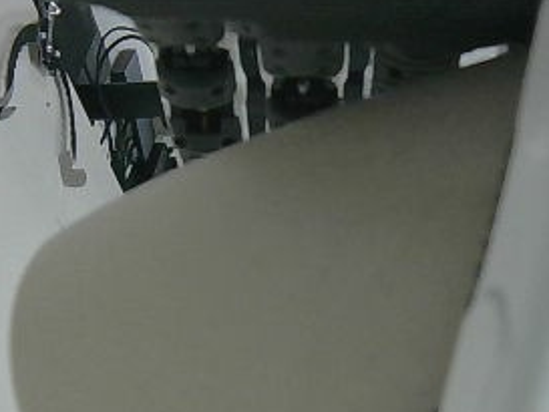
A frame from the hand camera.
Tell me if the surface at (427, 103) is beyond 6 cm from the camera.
yes

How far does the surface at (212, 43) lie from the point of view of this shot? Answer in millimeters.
144

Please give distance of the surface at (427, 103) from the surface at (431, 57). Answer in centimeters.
0.8

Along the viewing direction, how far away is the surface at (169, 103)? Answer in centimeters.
16.1

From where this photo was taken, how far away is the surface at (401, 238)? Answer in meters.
0.109

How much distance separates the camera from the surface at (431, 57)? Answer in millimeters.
122

